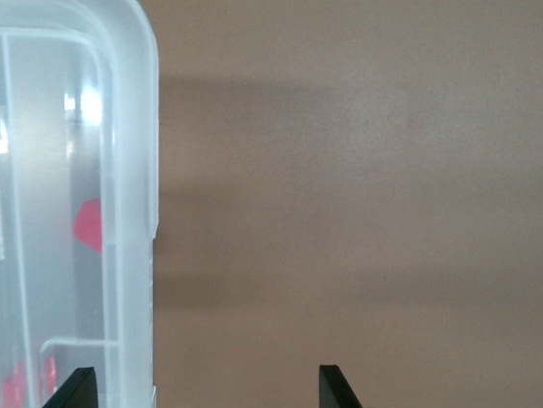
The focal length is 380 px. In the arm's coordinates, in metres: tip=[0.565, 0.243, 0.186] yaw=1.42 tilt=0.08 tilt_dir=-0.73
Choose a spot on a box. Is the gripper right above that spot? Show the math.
Box: pixel (129, 244)
Going straight down, the gripper lands at: (228, 265)
Gap right in the image ≈ -0.037 m
Gap up in the image ≈ 0.053 m
Image right, in the arm's axes = (cos(yaw), sin(yaw)) = (cos(1.42), sin(1.42)) = (0.150, 0.989)
Image up, in the arm's axes = (-sin(yaw), cos(yaw)) = (-0.989, 0.150)
Move = gap right * image right + gap up * image up = -0.037 * (0.150, 0.989) + 0.053 * (-0.989, 0.150) = (-0.058, -0.029) m
Goal = tip + move = (0.565, 0.243) + (-0.058, -0.029) = (0.507, 0.214) m
Length of the move = sqrt((-0.058)^2 + (-0.029)^2) = 0.065 m
Lined up (within 0.02 m)? 0.065 >= 0.02, so no
